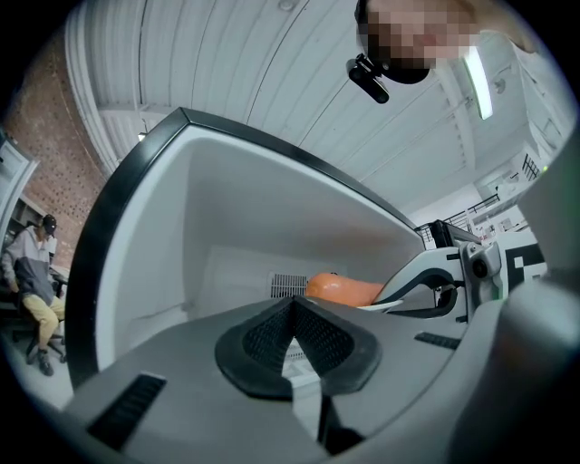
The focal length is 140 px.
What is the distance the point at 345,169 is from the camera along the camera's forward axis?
2058 millimetres

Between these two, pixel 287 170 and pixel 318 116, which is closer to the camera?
pixel 287 170

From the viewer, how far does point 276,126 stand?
147.2 centimetres

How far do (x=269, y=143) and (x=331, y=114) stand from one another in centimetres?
185.4

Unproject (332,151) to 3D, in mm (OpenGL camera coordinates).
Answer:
(608, 1157, -1785)

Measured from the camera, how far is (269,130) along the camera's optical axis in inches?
60.08

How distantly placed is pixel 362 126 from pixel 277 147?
202.4 cm

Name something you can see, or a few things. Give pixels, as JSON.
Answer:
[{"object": "food", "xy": [345, 290]}]

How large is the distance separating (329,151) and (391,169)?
1176 mm

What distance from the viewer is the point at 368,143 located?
1.584m

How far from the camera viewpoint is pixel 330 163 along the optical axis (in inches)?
78.03

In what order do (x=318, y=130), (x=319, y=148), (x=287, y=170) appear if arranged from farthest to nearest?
(x=319, y=148) > (x=318, y=130) > (x=287, y=170)

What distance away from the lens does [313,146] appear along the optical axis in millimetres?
1730

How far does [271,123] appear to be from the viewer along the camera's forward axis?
4.715 feet

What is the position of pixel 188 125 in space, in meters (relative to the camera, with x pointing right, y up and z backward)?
(-0.079, 0.082, -0.075)

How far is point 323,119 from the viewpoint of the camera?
1.361 meters

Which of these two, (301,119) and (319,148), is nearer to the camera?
(301,119)

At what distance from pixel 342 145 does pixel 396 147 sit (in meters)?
0.847
